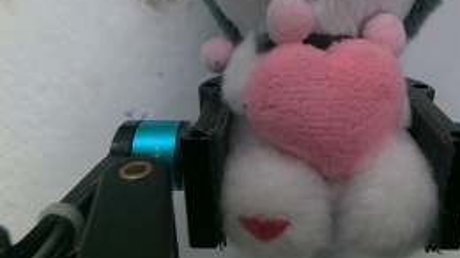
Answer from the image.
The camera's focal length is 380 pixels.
How wide is the pink heart at column 324, row 96, so I know how far to open the claw?
(1) 3 cm (2) 13 cm (3) 1 cm (4) 6 cm
Answer: (1)
